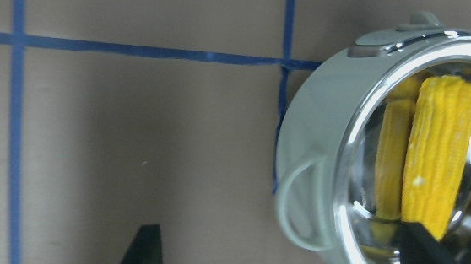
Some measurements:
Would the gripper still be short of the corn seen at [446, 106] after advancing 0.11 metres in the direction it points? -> yes
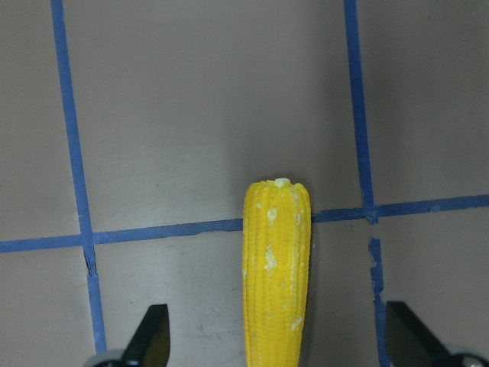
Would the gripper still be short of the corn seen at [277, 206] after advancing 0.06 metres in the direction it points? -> yes
